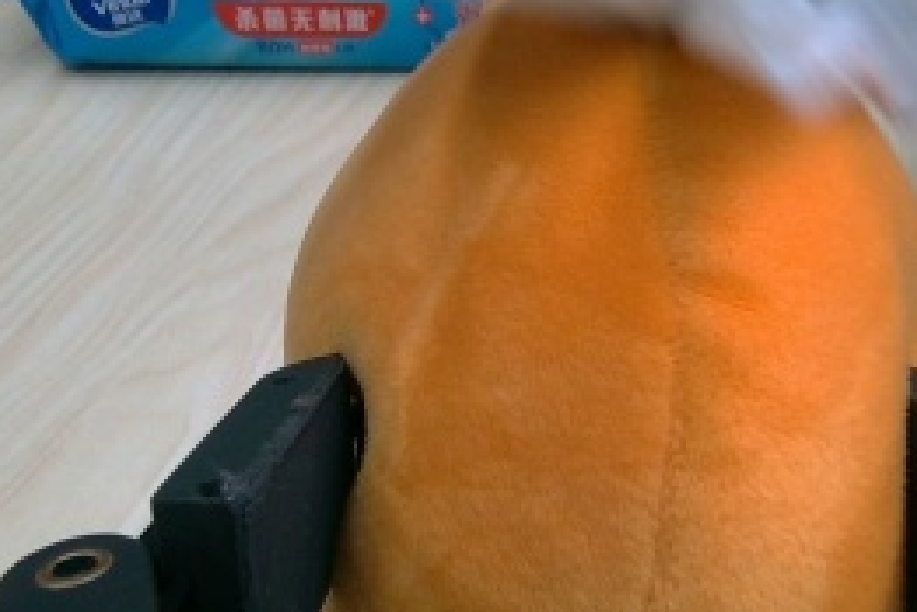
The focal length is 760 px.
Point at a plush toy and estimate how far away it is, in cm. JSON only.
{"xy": [617, 292], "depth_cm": 7.3}
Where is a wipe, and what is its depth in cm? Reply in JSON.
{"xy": [890, 22], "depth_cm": 8.4}
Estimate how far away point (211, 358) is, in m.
0.202
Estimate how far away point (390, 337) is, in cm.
8.3
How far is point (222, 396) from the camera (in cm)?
19.4
